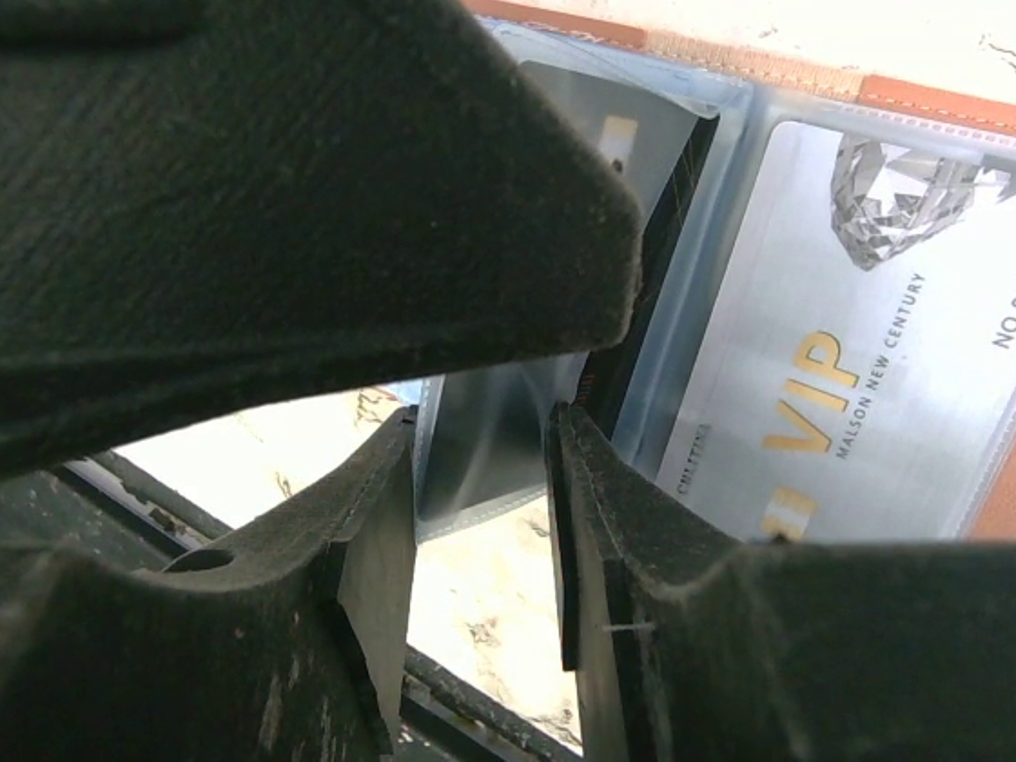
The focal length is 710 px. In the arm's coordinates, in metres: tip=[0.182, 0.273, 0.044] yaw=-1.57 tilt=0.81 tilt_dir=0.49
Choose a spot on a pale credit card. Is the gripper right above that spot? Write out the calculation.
Pale credit card: pixel (898, 282)
Going straight down, the gripper lands at: (495, 424)
Offset right in the picture ≈ 0.074 m
Offset up in the picture ≈ 0.030 m
Picture right, in the arm's axes = (cos(yaw), sin(yaw)) = (cos(-1.57), sin(-1.57)) = (0.001, -1.000)
Picture up, in the arm's axes = (-sin(yaw), cos(yaw)) = (1.000, 0.001)
Move = offset right · picture right + offset up · picture up = 0.074 · (0.001, -1.000) + 0.030 · (1.000, 0.001) = (0.030, -0.074) m
New position = tip + move = (0.182, 0.273) + (0.030, -0.074) = (0.212, 0.199) m
Distance to move = √(0.030² + (-0.074)²) = 0.080 m
Lined up (within 0.02 m)? 0.080 ≥ 0.02, so no
